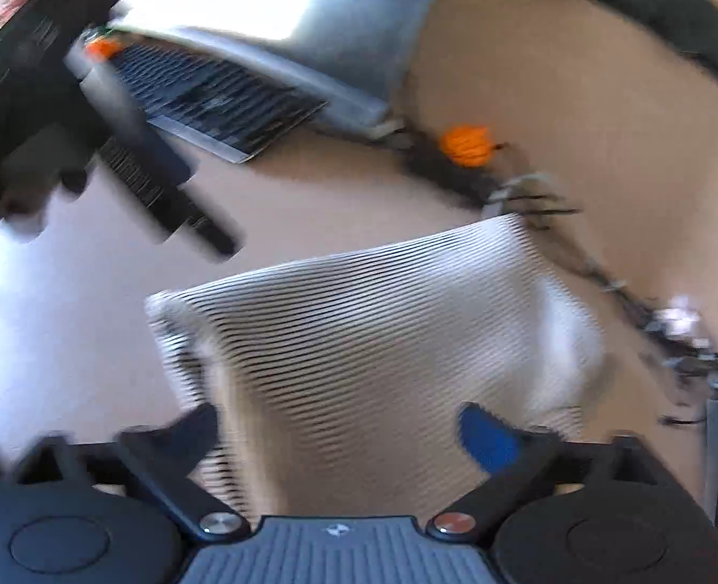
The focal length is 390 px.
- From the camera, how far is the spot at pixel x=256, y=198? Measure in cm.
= 29.9
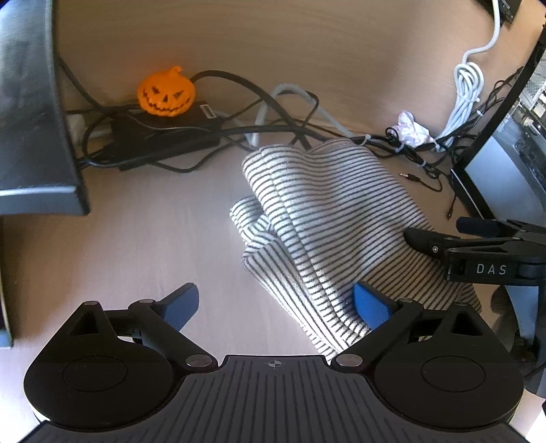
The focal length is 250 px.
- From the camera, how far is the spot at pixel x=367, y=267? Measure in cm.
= 15.4
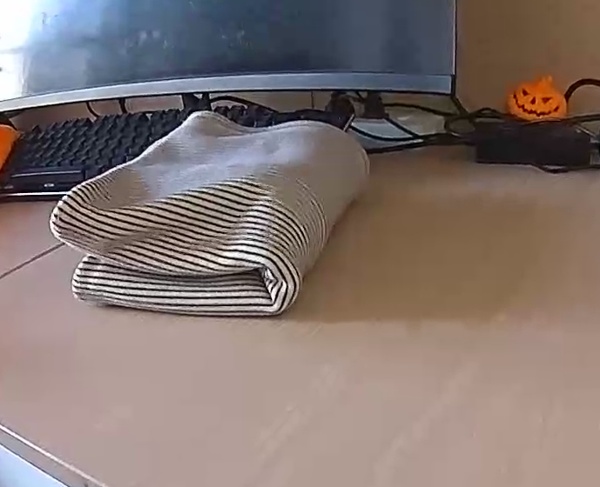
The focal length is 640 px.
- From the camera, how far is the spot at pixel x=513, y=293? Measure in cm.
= 36.0
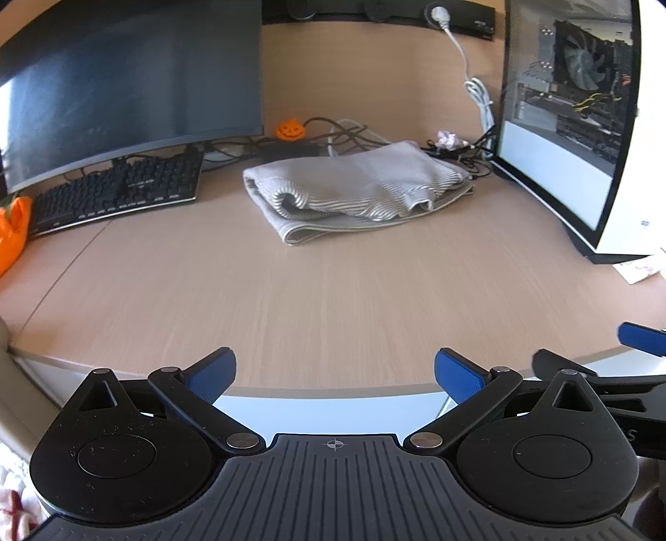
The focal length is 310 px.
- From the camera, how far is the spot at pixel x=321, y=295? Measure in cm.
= 28.6
